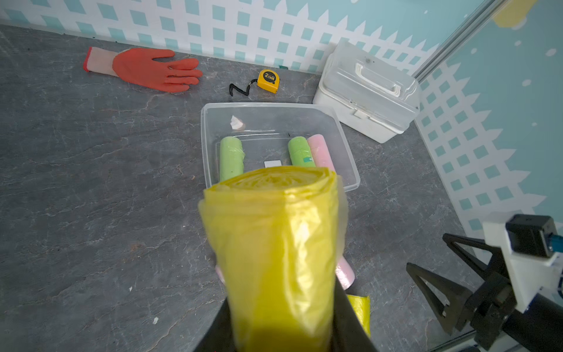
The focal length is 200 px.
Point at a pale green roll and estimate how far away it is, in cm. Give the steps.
Location: (231, 154)
Opposite edges: (219, 158), (243, 158)
Apparent size = 243 − 219 = 24 px
True size ≈ 4.5 cm
Distance from the camera = focal length × true size / apparent size = 200 × 4.5 / 24 = 37.5 cm
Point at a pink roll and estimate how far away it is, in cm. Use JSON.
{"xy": [317, 143], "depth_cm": 47.0}
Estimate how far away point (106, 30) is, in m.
0.483
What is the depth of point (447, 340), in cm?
41.8
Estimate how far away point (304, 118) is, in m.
0.484
